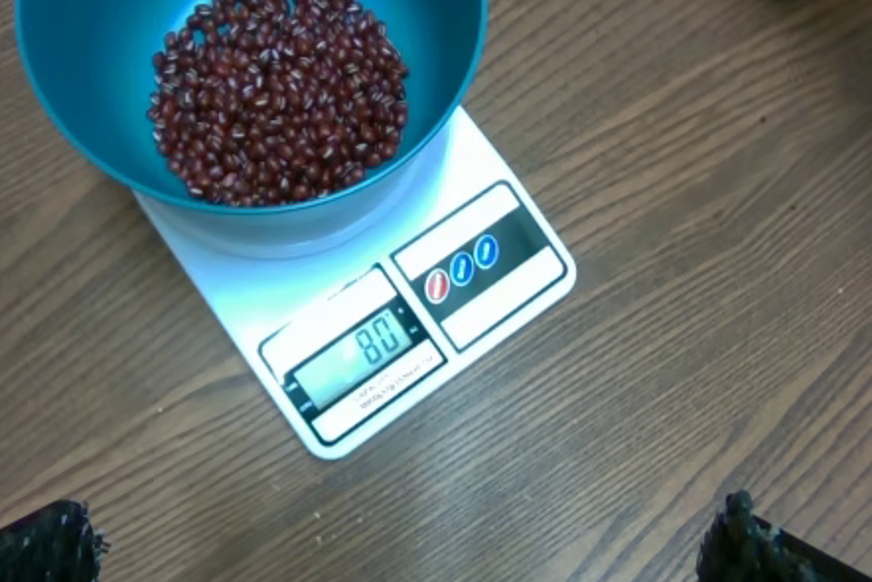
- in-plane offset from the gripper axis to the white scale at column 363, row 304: 2.0 cm to the left, 5.4 cm down.
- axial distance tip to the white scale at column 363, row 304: 19.5 cm.
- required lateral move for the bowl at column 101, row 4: Left.
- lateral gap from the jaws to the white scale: 2.0 cm to the left.
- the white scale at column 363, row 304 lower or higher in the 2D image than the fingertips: Higher.
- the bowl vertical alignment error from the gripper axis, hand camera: 7.1 cm up.
